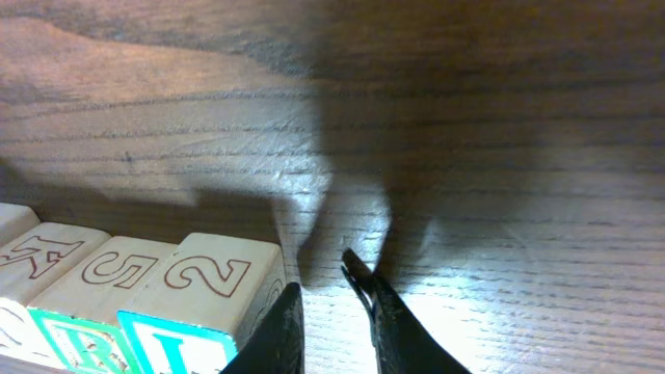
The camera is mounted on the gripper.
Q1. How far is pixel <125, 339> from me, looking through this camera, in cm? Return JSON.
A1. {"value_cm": 8.1}

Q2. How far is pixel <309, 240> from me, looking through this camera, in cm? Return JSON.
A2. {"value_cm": 9.3}

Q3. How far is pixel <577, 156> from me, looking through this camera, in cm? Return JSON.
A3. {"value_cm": 6.6}

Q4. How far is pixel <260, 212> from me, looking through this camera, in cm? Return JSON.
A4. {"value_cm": 9.2}

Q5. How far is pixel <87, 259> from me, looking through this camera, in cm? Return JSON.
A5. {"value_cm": 9.9}

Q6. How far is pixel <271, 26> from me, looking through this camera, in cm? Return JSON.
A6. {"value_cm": 6.8}

